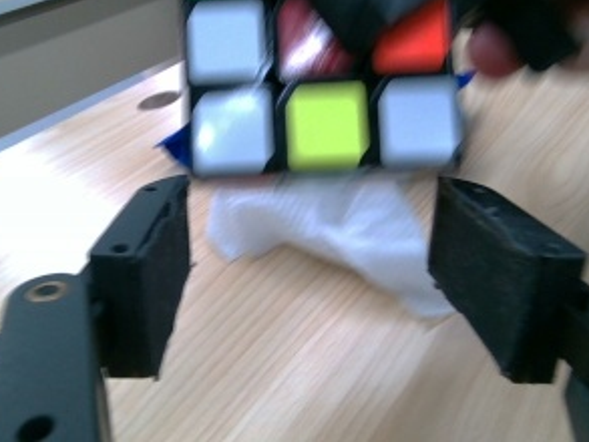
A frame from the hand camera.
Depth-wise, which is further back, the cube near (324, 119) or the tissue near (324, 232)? The tissue
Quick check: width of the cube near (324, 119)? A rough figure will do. 2 cm
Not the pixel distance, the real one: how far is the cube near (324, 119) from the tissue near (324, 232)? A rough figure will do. 13 cm
